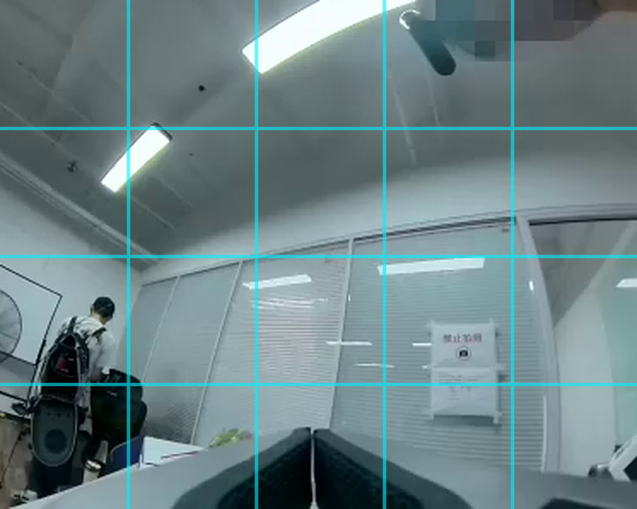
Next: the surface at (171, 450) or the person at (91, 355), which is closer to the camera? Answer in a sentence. The surface at (171, 450) is the nearer one.
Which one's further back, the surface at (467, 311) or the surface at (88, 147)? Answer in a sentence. It would be the surface at (88, 147).
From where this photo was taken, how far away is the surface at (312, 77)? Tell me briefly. Roughly 2.30 meters from the viewpoint.
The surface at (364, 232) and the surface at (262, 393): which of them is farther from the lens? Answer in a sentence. The surface at (364, 232) is deeper.
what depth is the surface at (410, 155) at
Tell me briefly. Roughly 2.14 meters.
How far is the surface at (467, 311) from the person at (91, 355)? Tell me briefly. Looks like 2.70 meters.
